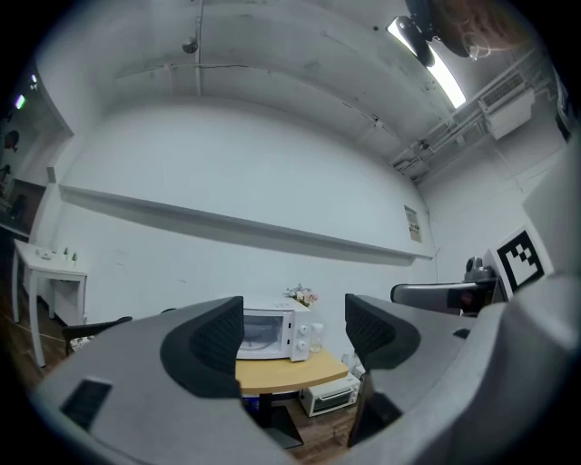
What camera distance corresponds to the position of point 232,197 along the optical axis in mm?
946

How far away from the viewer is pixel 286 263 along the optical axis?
1096 millimetres

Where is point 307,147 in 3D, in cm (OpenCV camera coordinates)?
(16.5, -92.9, 138.5)

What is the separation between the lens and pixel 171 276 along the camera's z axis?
77.2cm

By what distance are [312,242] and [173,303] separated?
121.4cm

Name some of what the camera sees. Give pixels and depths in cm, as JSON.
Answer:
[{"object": "turntable plate", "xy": [257, 345], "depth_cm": 52.5}]

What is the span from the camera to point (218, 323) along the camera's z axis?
2.26 inches

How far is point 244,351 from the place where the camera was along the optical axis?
460mm

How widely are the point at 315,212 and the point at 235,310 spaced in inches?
43.85

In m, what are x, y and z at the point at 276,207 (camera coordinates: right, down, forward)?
(-0.123, -0.180, 1.038)

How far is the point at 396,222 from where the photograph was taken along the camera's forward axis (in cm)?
155.0

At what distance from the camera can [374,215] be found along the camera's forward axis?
1.415m

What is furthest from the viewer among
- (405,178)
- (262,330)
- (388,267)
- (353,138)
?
(405,178)

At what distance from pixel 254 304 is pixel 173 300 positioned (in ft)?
2.299

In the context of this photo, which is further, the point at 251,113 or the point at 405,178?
the point at 405,178

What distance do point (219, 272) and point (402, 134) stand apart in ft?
9.981

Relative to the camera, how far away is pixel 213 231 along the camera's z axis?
0.980m

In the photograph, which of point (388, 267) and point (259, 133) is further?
point (388, 267)
